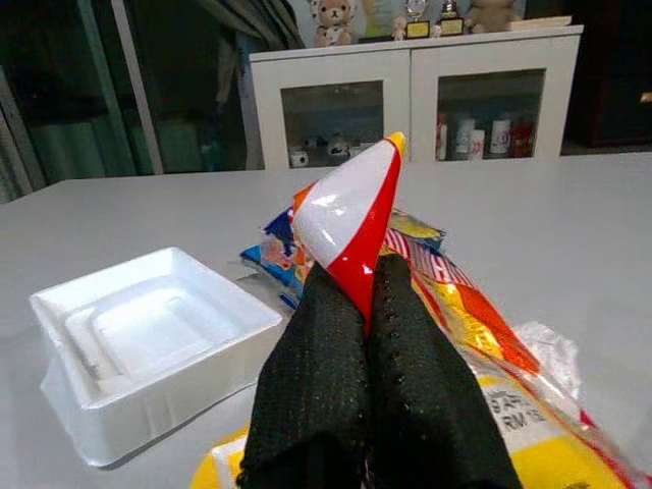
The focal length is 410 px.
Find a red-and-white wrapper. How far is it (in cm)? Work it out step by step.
Location: (352, 219)
Edges: (293, 206), (387, 226)
Size in the image = sqrt((387 - 293)^2 + (226 - 206)^2) = 96 px
Physical size ≈ 1.9 cm
Distance = focal length * physical size / size in the image = 410 * 1.9 / 96 = 8.1 cm
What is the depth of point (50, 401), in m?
0.223
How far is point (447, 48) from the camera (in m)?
0.880
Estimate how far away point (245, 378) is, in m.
0.223
